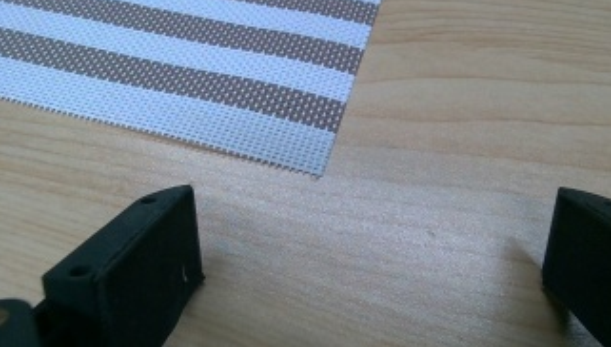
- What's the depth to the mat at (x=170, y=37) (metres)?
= 0.142
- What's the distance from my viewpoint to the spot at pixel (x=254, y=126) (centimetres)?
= 12.2
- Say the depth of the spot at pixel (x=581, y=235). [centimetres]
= 7.2
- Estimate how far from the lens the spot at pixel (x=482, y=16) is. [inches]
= 5.5
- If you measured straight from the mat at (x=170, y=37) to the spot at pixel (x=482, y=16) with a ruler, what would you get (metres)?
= 0.107
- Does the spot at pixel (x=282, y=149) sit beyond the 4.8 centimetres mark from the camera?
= yep
